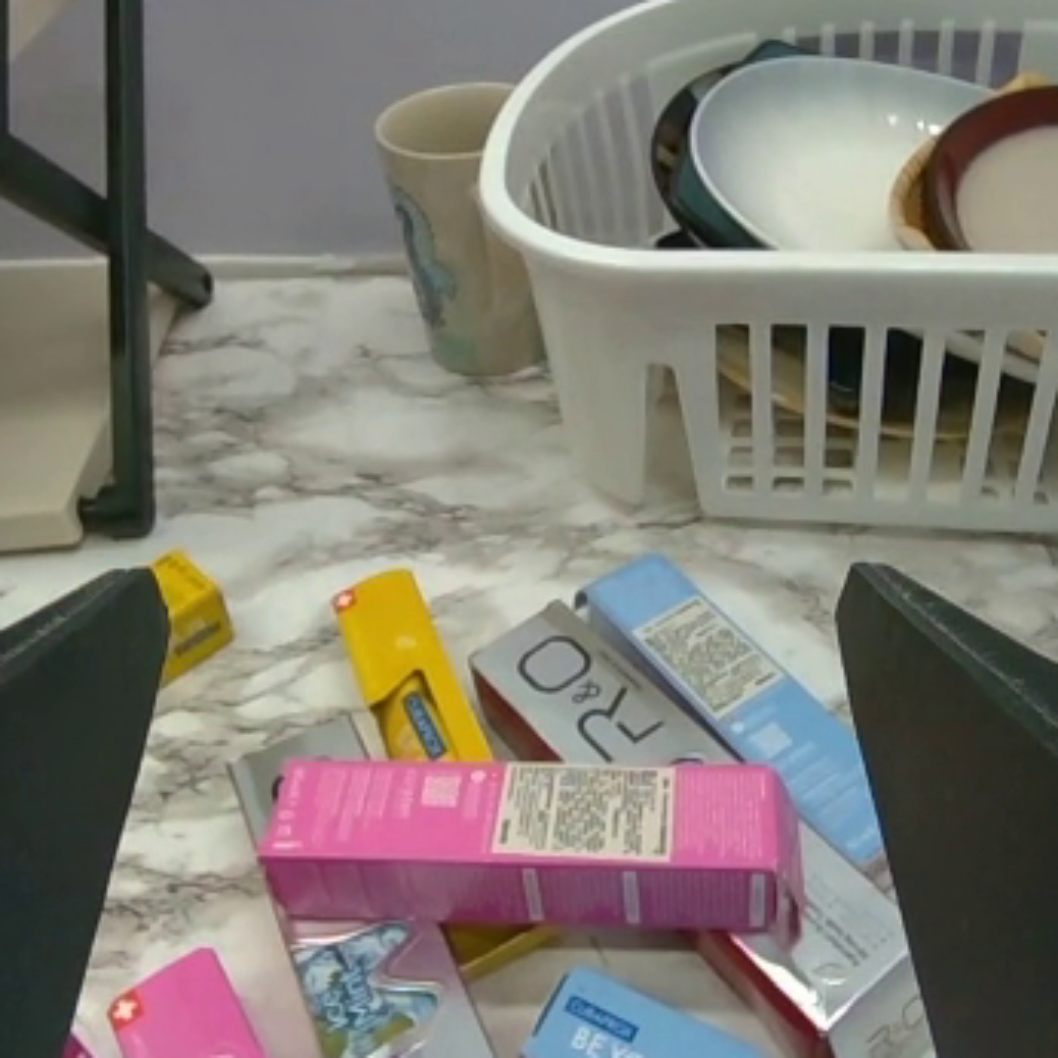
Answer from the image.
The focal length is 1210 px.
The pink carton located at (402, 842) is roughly 4.7 centimeters across.
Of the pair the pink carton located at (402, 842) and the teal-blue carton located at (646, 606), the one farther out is the teal-blue carton.
